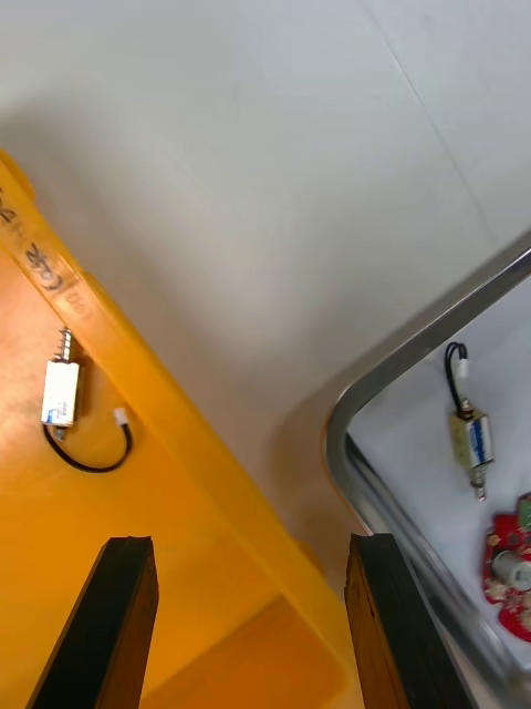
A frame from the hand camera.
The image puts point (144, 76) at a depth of 0.20 m.
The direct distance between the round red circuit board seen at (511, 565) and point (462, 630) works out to 0.04 m.
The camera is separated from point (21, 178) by 0.20 m.
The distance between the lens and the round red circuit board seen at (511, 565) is 0.24 m.
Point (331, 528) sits 0.25 m from the camera.
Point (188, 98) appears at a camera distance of 0.21 m.
